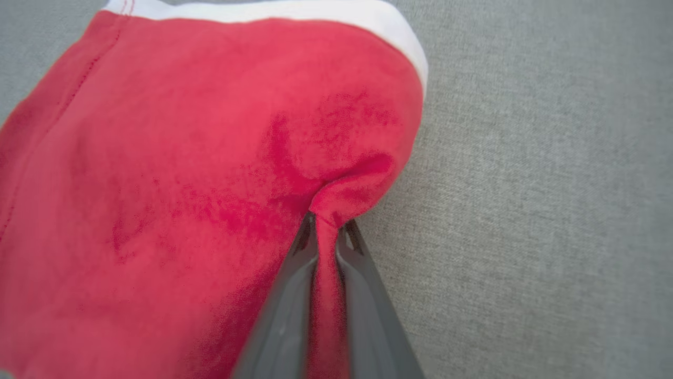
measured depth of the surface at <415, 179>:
11.8 cm
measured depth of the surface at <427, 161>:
11.9 cm
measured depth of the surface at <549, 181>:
10.9 cm
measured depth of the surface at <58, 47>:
18.6 cm
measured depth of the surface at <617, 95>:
11.6 cm
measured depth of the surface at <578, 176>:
10.8 cm
